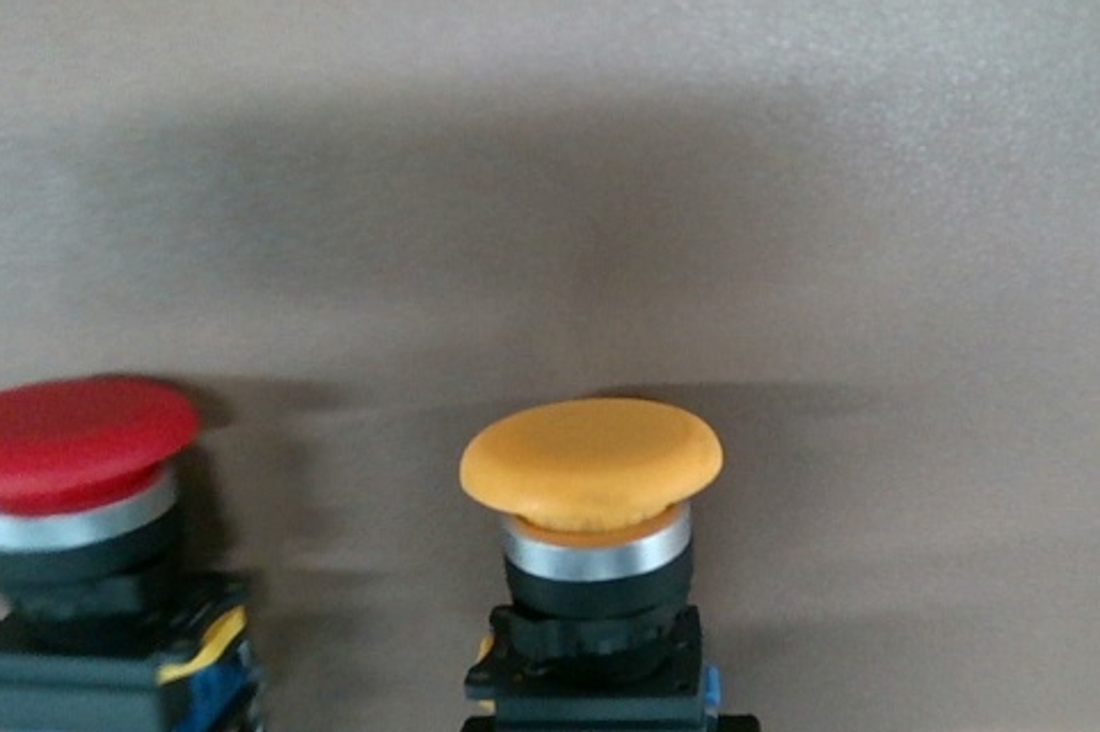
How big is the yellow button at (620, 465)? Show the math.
Real span ≈ 4.0 cm
Endpoints: (460, 465), (721, 465)
Span in pixels = 721 - 460 = 261 px
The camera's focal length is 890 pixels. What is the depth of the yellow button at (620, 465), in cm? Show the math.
Distance from the camera = focal length * real span / span in pixels = 890 * 4.0 / 261 = 13.6 cm
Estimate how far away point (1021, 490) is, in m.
0.161
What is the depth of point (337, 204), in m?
0.147
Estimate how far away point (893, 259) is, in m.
0.148
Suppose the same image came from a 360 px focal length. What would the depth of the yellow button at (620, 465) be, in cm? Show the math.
Distance from the camera = focal length * real span / span in pixels = 360 * 4.0 / 261 = 5.5 cm
